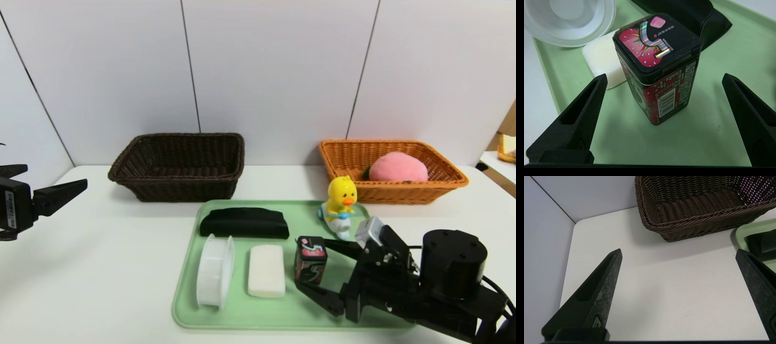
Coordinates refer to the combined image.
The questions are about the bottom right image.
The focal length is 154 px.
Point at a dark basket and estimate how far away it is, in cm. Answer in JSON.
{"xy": [709, 201], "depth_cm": 42.3}
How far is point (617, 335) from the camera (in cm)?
29.8
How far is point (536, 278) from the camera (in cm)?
31.6
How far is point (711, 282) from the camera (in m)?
0.32
